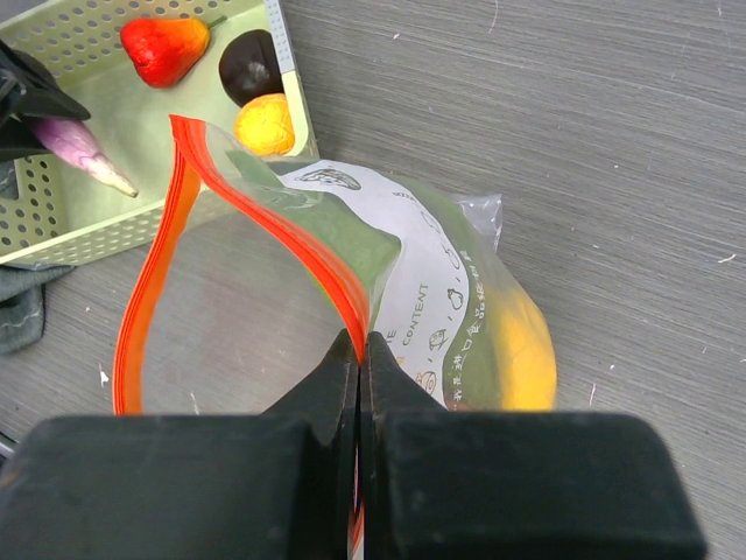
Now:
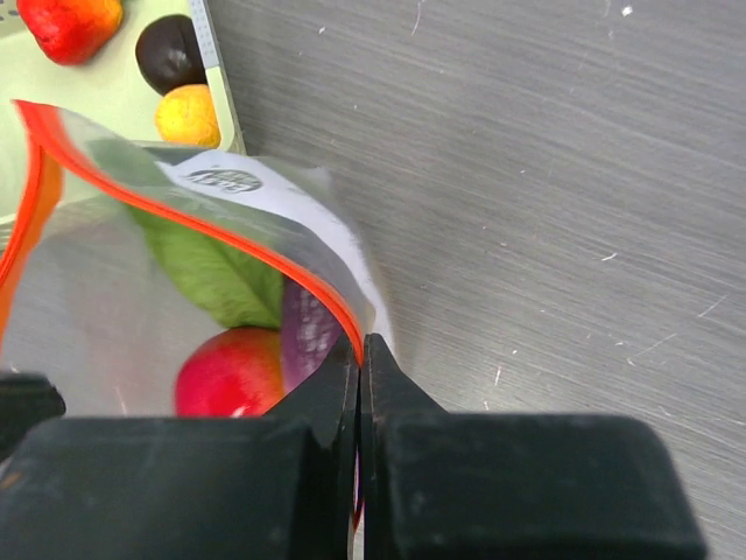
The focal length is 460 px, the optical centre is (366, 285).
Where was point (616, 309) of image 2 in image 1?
[738, 319]
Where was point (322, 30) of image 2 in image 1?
[396, 36]
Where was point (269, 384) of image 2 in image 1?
hidden
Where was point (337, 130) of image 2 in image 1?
[411, 133]
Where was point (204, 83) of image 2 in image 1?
[280, 91]
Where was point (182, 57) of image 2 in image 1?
[260, 69]
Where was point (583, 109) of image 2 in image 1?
[687, 94]
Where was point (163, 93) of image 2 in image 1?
[242, 104]
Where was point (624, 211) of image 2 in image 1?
[744, 206]
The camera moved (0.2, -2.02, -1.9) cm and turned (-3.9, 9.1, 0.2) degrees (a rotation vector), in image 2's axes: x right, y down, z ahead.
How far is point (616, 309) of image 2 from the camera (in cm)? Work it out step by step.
Match in image 1: (738, 319)
Lens distortion: small
Corrected for the turn = (738, 319) rotated by (3.9, -9.1, -0.2) degrees = (629, 285)
Parallax in y = 285 − 309 = -24 px
Pixels from centre = 285 − 285 = 0 px
Depth = (focal length × move down − pixels from centre × move ahead) ÷ parallax = (460 × (-2.02) − 0 × (-1.9)) ÷ (-24) = (-929.2 − 0) ÷ (-24) = -929.2 ÷ (-24) = 38.7 cm
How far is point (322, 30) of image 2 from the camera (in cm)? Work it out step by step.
Match in image 1: (396, 36)
Lens distortion: small
Corrected for the turn = (396, 36) rotated by (3.9, -9.1, -0.2) degrees = (322, -7)
Parallax in y = -7 − 30 = -37 px
Pixels from centre = -7 − 285 = -292 px
Depth = (focal length × move down − pixels from centre × move ahead) ÷ parallax = (460 × (-2.02) − (-292) × (-1.9)) ÷ (-37) = (-929.2 − 554.8) ÷ (-37) = -1484 ÷ (-37) = 40.1 cm
